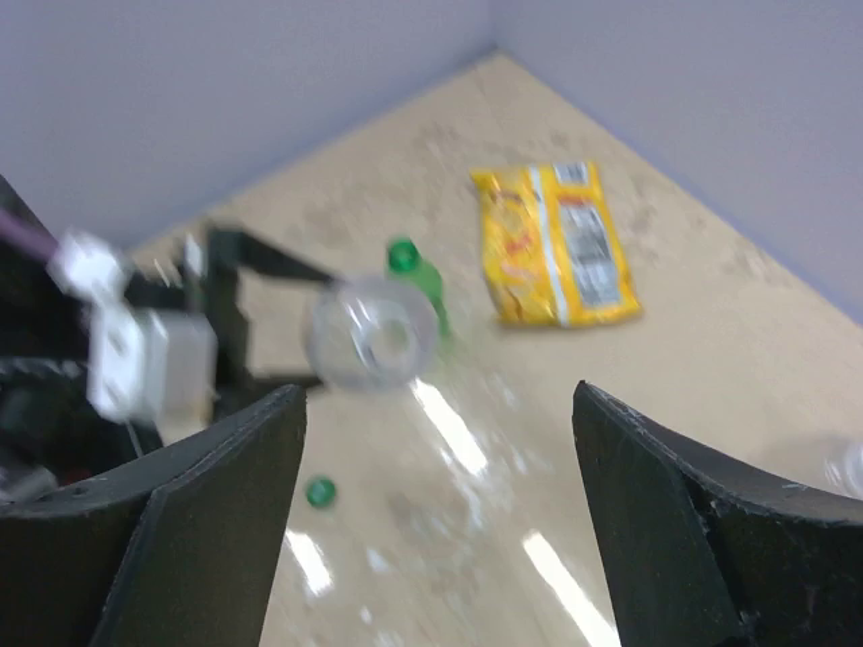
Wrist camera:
how far r the fingers from the green bottle near 406,266
Tell me briefly. The fingertips are 14.2 inches from the green bottle near 406,266.
